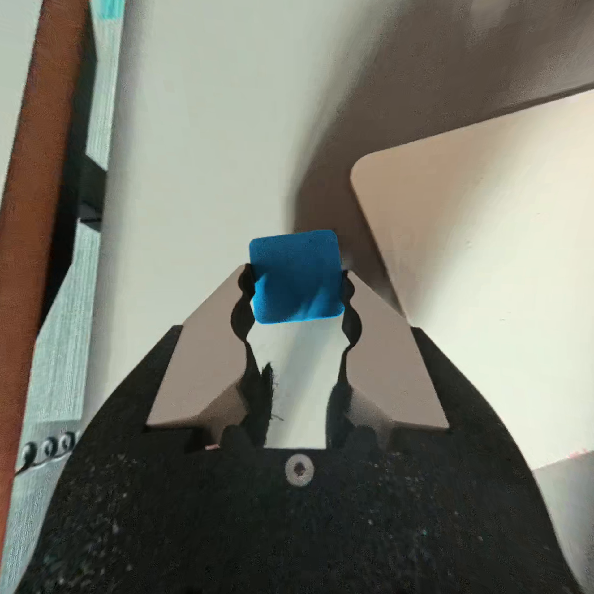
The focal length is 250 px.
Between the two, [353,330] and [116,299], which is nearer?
[353,330]

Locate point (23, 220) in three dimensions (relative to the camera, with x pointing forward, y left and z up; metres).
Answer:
(0.165, 0.181, 0.051)

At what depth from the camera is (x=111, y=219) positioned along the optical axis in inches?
7.60

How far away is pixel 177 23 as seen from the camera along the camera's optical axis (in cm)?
23.5

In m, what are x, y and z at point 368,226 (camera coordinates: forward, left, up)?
(0.183, -0.053, 0.052)

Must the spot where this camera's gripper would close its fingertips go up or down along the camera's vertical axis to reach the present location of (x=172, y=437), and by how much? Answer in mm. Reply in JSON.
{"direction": "down", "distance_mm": 48}

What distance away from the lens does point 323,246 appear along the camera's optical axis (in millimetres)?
138

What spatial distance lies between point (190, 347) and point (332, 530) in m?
0.06

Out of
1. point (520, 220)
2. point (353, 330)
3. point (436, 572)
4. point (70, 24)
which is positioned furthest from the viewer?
point (70, 24)

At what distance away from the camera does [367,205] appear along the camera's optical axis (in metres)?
0.19

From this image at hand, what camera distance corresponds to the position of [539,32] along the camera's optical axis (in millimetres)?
216

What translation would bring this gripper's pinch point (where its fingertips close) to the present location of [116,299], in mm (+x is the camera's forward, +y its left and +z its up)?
(27, 130, -17)

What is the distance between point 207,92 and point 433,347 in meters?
0.27

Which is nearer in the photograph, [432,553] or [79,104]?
[432,553]

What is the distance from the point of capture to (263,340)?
169mm

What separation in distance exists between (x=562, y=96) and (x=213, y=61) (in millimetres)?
295

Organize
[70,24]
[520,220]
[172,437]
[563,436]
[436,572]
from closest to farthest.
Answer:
[436,572], [172,437], [563,436], [520,220], [70,24]

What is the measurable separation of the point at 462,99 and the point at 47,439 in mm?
766

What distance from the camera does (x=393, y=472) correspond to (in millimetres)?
49

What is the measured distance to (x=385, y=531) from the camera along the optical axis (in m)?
0.04

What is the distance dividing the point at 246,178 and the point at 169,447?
190 mm

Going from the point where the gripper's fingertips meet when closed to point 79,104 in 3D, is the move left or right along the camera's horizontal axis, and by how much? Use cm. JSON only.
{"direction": "left", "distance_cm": 18.7}

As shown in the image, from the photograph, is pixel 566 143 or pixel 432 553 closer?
pixel 432 553

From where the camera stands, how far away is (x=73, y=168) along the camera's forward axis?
203mm

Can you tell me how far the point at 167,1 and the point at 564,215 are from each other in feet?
1.30

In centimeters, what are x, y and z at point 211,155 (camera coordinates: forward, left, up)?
(20.3, 7.0, 11.5)

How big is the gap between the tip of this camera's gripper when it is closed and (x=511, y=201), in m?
0.17
